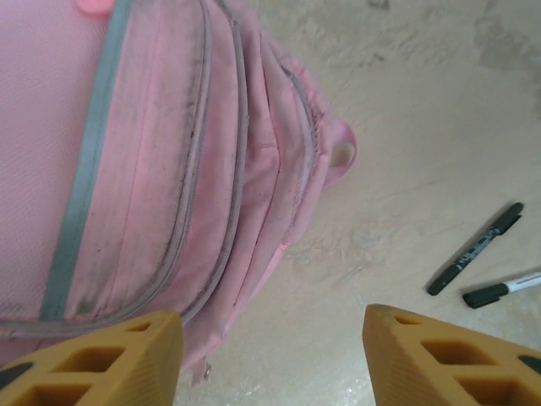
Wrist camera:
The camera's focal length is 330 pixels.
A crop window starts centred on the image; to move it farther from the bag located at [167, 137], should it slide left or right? right
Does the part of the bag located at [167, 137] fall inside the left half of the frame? yes
